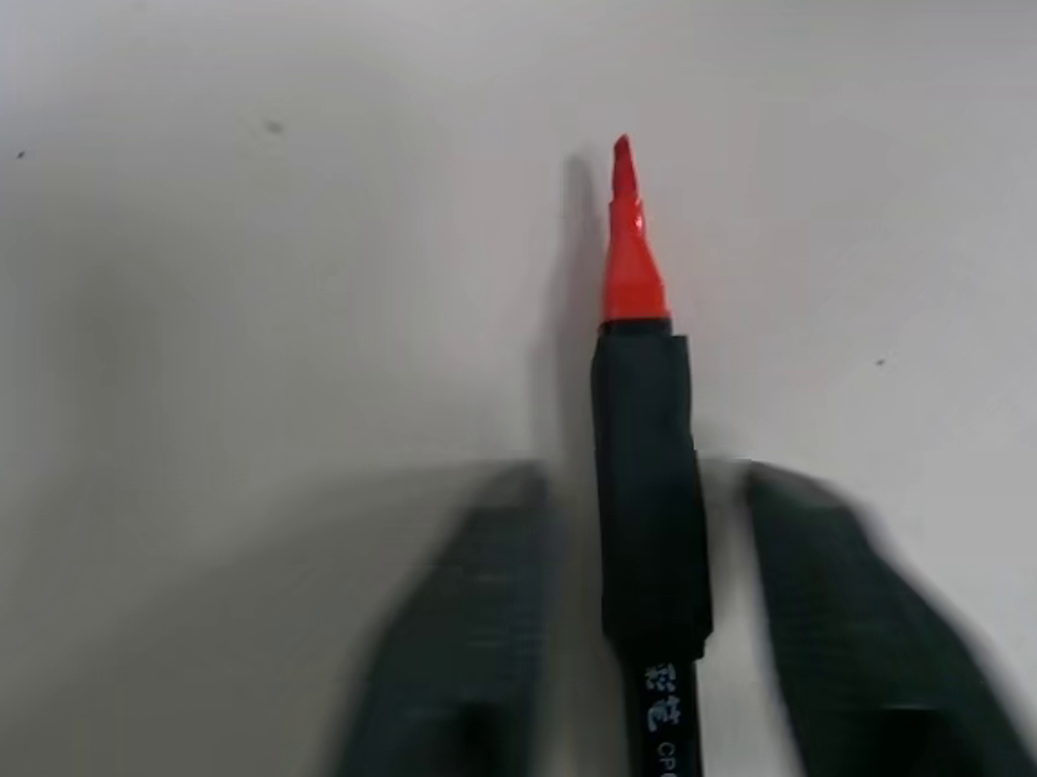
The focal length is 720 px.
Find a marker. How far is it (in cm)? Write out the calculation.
Location: (656, 582)
Edges: (599, 497), (701, 493)
Span in pixels = sqrt((701 - 599)^2 + (497 - 493)^2) = 102 px
Physical span: about 1.4 cm
Depth = focal length * physical span / span in pixels = 720 * 1.4 / 102 = 9.9 cm
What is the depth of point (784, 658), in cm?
8.0
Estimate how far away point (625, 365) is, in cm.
9.7
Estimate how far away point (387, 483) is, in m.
0.104
